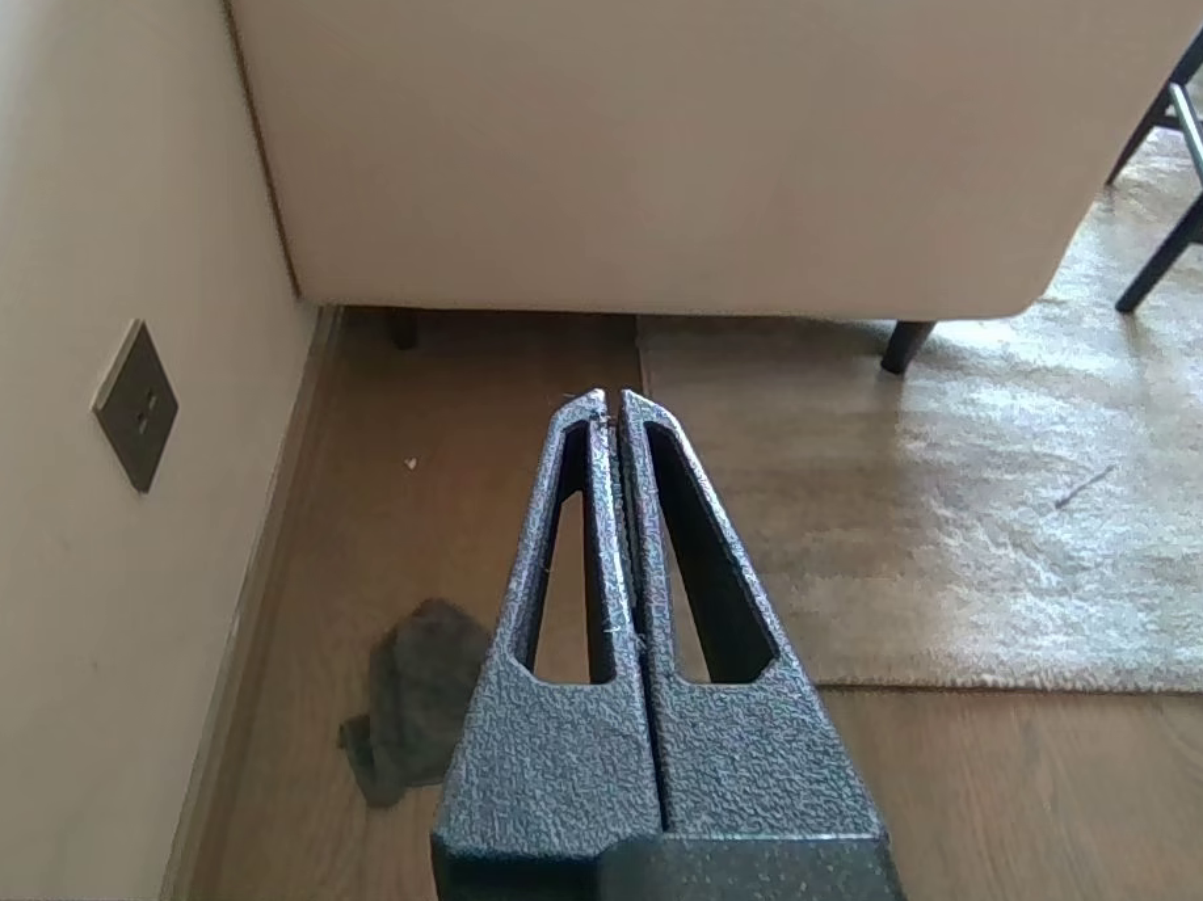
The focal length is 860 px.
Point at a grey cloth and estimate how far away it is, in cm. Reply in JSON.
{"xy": [400, 739], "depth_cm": 79.5}
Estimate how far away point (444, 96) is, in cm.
78.0
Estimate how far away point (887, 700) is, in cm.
84.0
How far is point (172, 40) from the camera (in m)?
0.610
